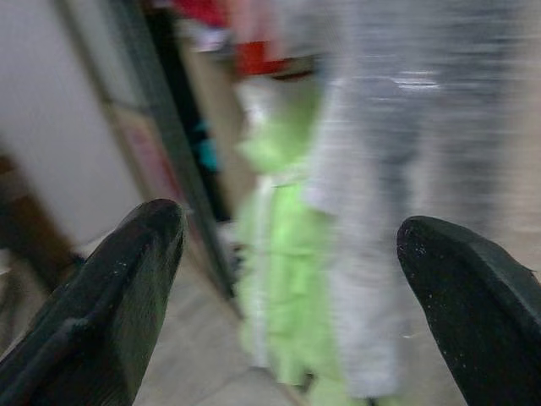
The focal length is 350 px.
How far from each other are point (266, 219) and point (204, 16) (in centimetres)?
35.1

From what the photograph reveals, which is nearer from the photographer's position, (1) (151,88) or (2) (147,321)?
(2) (147,321)

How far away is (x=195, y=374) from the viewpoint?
0.96m

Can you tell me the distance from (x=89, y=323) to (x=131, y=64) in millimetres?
858

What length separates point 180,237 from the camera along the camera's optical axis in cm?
10.0

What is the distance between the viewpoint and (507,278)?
0.208 ft

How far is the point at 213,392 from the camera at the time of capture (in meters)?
0.90

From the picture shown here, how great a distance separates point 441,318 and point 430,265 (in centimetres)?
1.3

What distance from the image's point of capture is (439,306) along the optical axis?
0.267ft

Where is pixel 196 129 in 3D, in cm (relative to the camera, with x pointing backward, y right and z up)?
(-87.1, -19.2, 18.4)

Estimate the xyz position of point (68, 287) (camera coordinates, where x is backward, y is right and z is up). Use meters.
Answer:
(-0.061, -0.036, -0.015)

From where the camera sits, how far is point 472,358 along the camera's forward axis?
0.231ft

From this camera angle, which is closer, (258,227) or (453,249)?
(453,249)

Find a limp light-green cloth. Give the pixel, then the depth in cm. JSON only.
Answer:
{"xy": [283, 278], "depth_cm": 65.1}

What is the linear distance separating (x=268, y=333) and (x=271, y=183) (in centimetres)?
31.5

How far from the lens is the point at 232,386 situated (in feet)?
2.97

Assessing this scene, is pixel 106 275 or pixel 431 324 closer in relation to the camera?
pixel 106 275

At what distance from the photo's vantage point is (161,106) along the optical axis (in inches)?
32.17
